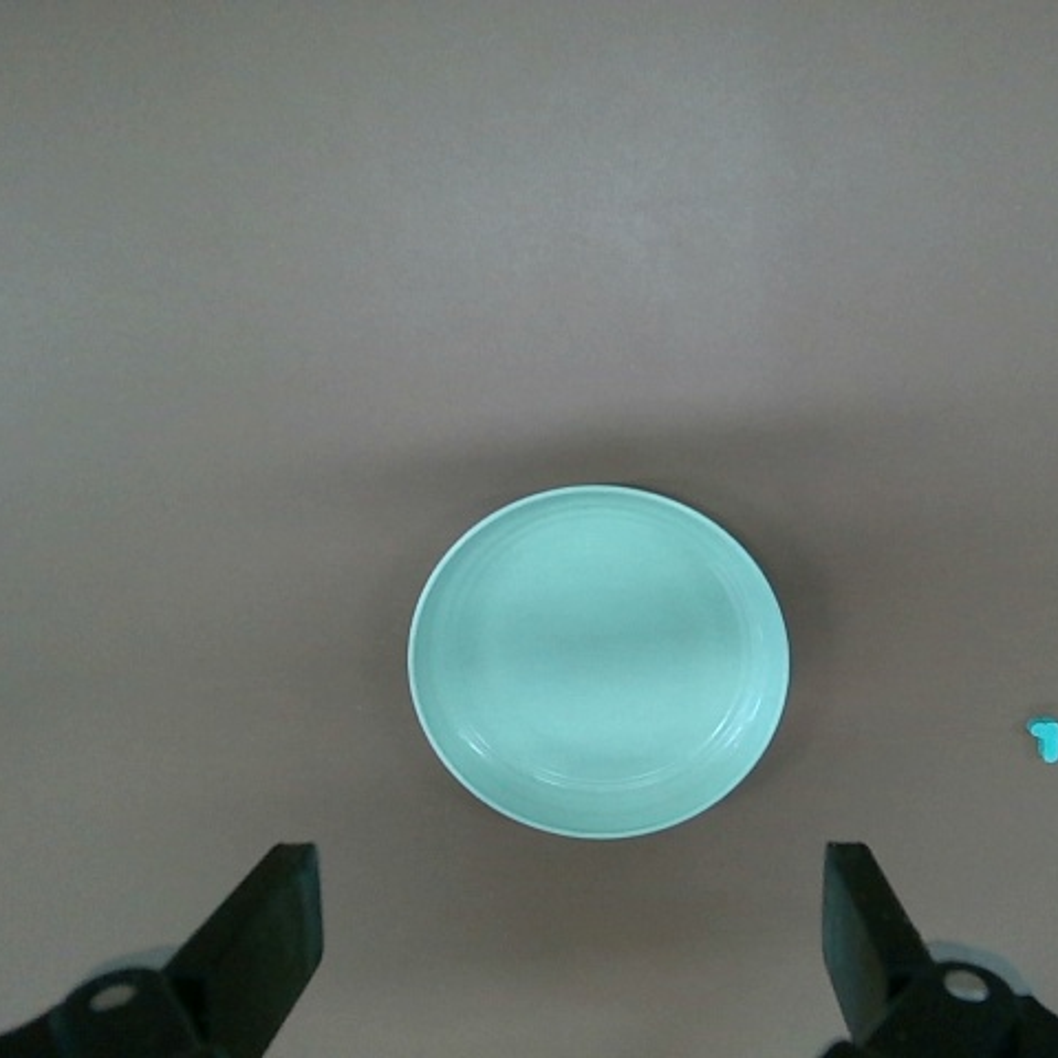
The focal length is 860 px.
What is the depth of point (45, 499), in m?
0.449
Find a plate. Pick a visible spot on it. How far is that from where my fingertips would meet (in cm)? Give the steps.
Where the fingertips would meet: pixel (574, 861), depth ≈ 16.4 cm
Plate: pixel (600, 640), depth ≈ 46.2 cm
Ahead = object depth − fingertip depth = 46.2 − 16.4 = 29.8 cm
Right of the fingertips ≈ -0.5 cm
Down from the fingertips ≈ -0.7 cm
Straight-line distance = √(ahead² + right² + down²) = √(29.8² + (-0.5)² + (-0.7)²) = 29.8 cm
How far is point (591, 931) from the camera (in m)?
0.514
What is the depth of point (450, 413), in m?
0.437
